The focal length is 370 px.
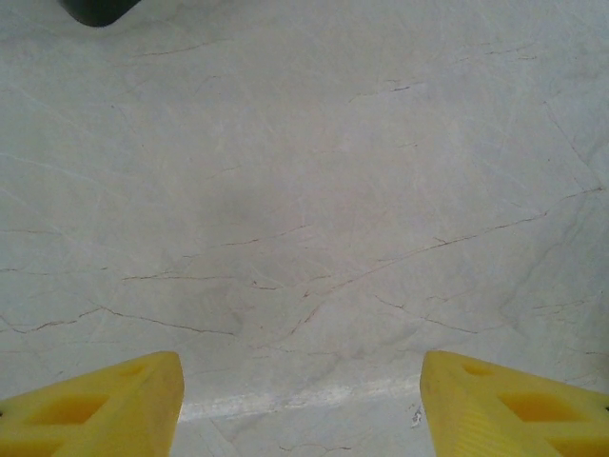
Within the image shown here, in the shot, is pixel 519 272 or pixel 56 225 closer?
pixel 56 225

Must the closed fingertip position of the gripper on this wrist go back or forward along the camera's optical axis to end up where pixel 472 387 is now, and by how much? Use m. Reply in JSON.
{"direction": "back", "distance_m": 0.022}

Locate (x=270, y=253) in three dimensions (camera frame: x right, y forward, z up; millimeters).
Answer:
(-13, 176, -11)

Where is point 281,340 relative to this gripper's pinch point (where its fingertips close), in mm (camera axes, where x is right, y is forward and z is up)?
(-9, 86, -18)

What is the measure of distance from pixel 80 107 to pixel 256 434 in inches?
6.67

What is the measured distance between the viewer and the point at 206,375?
0.569 feet

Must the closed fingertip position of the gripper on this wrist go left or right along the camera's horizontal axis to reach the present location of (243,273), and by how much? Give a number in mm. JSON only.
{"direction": "left", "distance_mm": 27}

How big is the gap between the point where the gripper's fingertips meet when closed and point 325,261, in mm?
90

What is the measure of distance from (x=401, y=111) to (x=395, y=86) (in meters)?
0.013

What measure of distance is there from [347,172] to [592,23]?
158 mm

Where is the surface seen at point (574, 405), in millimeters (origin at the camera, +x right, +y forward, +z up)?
(48, 64, -31)

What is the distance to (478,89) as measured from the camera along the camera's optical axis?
7.44 inches

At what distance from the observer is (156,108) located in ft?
0.539

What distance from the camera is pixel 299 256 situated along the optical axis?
17.8cm

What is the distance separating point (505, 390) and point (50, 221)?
175 millimetres

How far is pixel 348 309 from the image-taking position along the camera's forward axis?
18.3 centimetres

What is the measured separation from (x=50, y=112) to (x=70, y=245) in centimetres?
5.7

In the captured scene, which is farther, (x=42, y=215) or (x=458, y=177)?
(x=458, y=177)

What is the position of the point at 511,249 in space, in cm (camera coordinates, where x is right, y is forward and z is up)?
(11.2, 19.6, -1.1)

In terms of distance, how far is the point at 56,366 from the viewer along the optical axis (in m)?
0.163

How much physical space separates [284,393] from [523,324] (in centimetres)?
13.3

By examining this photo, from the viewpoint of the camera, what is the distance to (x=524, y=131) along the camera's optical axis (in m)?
0.194

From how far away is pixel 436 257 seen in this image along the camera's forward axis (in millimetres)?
189

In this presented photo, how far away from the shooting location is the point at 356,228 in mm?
182

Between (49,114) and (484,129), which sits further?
(484,129)
